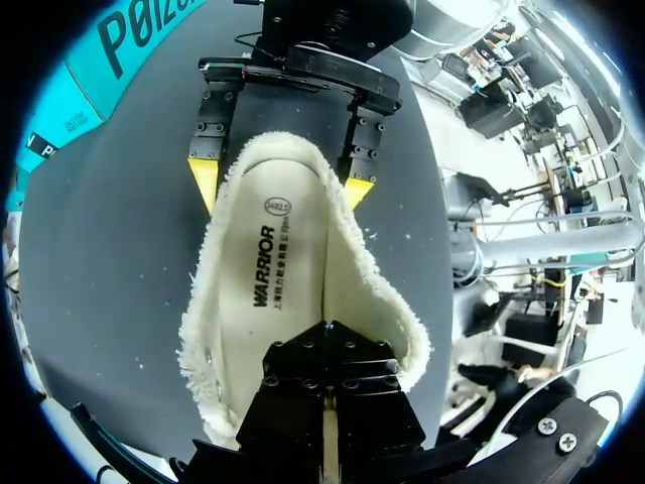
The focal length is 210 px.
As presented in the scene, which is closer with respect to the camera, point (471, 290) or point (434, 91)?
point (471, 290)

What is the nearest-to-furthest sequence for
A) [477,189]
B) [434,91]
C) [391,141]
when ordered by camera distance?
[391,141] → [477,189] → [434,91]

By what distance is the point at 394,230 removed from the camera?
0.190m

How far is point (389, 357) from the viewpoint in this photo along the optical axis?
73mm

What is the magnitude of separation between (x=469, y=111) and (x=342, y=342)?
2.182m

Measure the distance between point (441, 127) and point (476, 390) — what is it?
216.1cm

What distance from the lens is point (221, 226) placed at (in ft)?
0.325

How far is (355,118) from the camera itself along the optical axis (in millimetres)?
121

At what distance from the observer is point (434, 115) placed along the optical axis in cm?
133.6

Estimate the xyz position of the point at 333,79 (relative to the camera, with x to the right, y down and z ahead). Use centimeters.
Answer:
(0.3, -9.8, 9.5)

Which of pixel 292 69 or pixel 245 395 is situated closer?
pixel 292 69

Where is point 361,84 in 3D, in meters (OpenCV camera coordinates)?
(0.020, -0.099, 0.099)

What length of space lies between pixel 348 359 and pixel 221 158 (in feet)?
0.390

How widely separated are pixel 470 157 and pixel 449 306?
1857 mm

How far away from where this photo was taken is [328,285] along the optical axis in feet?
0.435

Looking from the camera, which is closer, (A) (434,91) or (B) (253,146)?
(B) (253,146)

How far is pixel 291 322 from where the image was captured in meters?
0.132

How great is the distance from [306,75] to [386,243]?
0.148 meters

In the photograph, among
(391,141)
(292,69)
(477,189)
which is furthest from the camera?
(477,189)

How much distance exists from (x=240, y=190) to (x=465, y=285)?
3.319 feet

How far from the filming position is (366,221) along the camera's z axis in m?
0.181

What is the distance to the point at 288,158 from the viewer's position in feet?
0.425

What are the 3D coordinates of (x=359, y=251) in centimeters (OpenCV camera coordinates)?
(1.5, 0.2, 10.3)
